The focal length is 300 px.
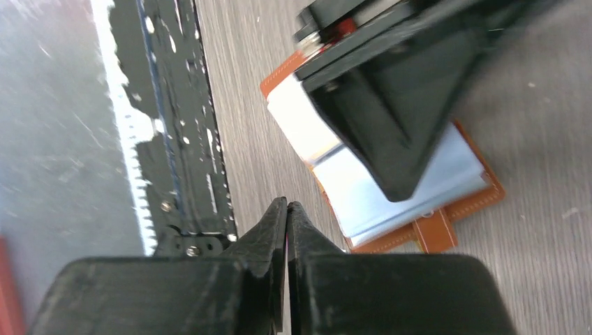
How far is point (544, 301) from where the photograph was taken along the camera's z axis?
18.6cm

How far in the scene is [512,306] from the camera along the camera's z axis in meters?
0.19

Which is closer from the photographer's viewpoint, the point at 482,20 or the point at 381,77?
the point at 482,20

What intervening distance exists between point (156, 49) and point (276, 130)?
14.6 cm

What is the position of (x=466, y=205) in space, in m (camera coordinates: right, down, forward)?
(0.105, 0.021, 0.181)

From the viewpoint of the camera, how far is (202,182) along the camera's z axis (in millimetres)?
287

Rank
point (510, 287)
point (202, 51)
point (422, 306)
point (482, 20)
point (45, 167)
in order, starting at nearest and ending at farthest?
point (422, 306) → point (482, 20) → point (510, 287) → point (202, 51) → point (45, 167)

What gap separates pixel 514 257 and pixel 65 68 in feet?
1.52

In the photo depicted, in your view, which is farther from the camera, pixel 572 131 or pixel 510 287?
pixel 510 287

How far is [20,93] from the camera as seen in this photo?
0.39m

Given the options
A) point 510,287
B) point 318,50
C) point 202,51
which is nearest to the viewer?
point 318,50

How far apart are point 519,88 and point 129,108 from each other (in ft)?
1.08

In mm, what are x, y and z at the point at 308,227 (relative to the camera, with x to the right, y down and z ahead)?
(5, 20, 105)

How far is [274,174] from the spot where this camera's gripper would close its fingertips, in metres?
0.11

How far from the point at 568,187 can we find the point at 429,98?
12.4cm

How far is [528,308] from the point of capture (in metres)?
0.19

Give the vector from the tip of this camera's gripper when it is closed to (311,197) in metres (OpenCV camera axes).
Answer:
(0.018, 0.003, 0.093)

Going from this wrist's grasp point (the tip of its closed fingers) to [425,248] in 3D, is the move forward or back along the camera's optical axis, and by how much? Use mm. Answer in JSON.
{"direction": "forward", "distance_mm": 43}

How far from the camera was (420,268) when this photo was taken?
34 millimetres

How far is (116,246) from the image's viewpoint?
35.3 centimetres

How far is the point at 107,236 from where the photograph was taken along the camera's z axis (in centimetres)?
35.7

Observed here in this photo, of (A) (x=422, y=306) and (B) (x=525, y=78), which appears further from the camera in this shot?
(B) (x=525, y=78)

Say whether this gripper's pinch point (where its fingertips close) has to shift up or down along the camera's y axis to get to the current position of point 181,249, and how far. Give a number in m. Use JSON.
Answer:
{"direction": "down", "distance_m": 0.059}

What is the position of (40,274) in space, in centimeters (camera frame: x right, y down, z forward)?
(-37.2, 15.2, 44.1)

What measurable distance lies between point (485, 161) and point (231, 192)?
0.20 m

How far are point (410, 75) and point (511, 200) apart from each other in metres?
0.13

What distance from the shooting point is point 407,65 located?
11.5 centimetres
